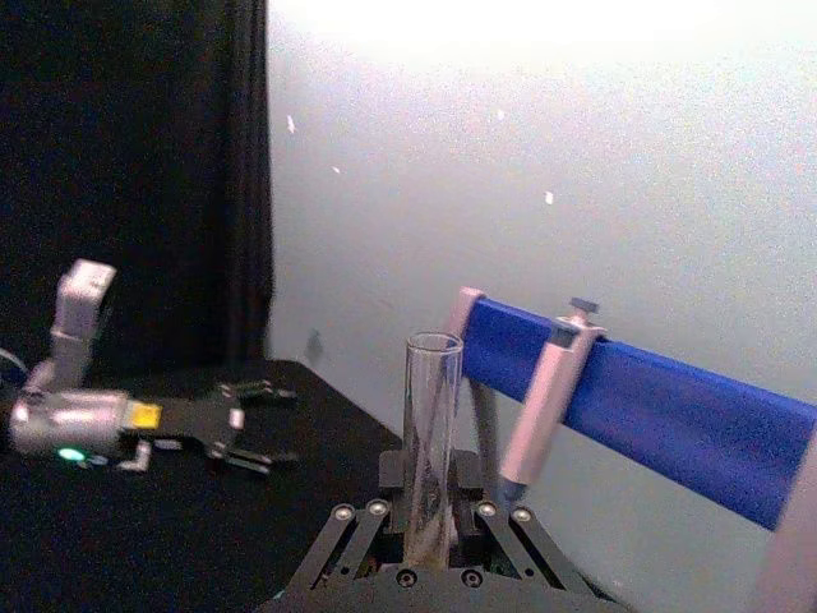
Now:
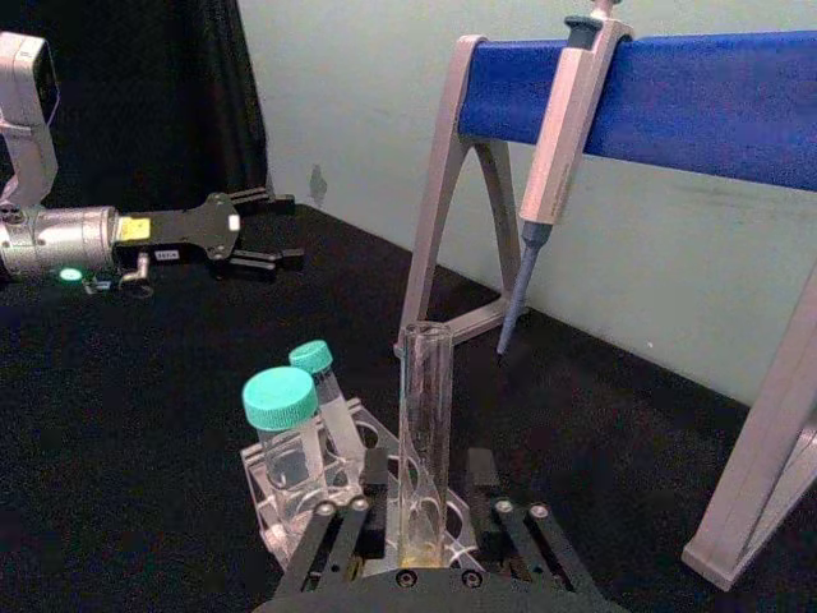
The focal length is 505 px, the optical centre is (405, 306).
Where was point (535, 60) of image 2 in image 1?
[526, 329]
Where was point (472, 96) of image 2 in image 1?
[471, 338]
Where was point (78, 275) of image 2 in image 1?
[79, 456]
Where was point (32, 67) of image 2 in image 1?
[100, 296]
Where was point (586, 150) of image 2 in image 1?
[565, 422]
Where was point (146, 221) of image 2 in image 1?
[154, 408]
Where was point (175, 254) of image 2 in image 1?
[176, 445]
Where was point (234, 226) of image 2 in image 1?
[235, 422]
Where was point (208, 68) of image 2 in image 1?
[233, 230]
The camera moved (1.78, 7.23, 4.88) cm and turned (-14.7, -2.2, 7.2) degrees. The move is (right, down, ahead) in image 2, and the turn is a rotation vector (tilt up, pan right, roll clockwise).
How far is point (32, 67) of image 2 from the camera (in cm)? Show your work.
Same point in image 1: (100, 296)
Lens distortion: small
Corrected for the turn = (100, 296) rotated by (14.7, 2.2, -7.2) degrees = (111, 203)
Parallax in y = 203 − 67 = 136 px
Pixels from centre = 203 − 306 = -103 px
Depth = (focal length × move down − pixels from centre × move ahead) / parallax = (505 × 7.23 − (-103) × 4.88) / 136 = (3651.15 − (-502.64)) / 136 = 4153.79 / 136 = 30.5 cm
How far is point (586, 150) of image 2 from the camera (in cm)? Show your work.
Same point in image 1: (565, 422)
Lens distortion: small
Corrected for the turn = (565, 422) rotated by (14.7, 2.2, -7.2) degrees = (588, 270)
Parallax in y = 270 − 150 = 120 px
Pixels from centre = 270 − 306 = -36 px
Depth = (focal length × move down − pixels from centre × move ahead) / parallax = (505 × 7.23 − (-36) × 4.88) / 120 = (3651.15 − (-175.68)) / 120 = 3826.83 / 120 = 31.9 cm
